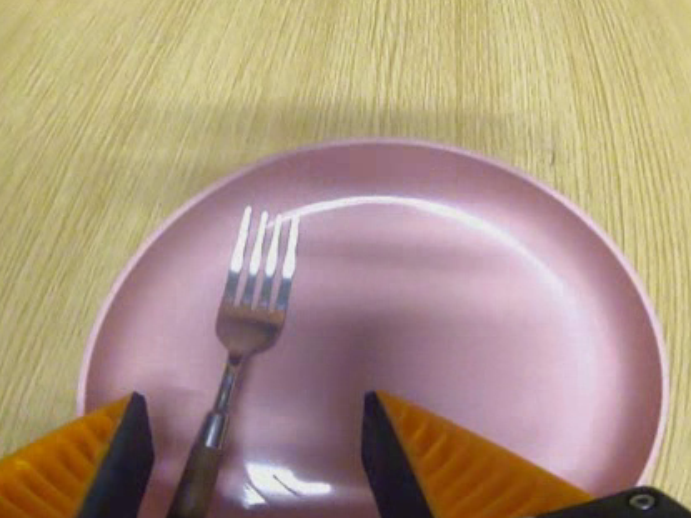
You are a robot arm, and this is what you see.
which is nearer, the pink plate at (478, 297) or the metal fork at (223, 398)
metal fork
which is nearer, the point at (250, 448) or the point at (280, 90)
point at (250, 448)
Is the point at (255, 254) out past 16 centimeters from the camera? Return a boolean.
true
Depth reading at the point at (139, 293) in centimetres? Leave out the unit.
18.6
